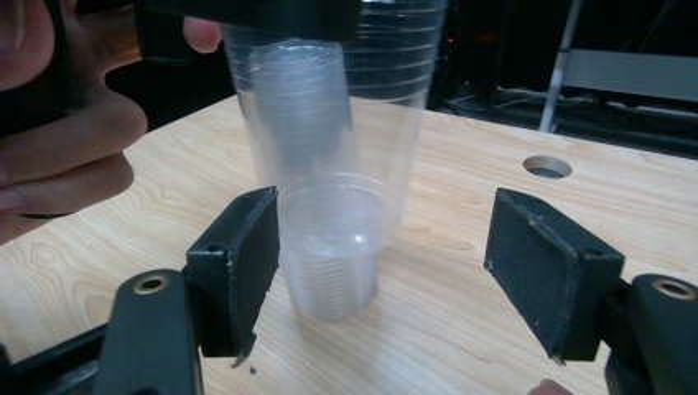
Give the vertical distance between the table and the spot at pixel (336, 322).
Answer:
0.0cm.
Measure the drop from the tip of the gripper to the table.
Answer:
15.5cm.
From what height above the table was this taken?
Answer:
22.7cm.
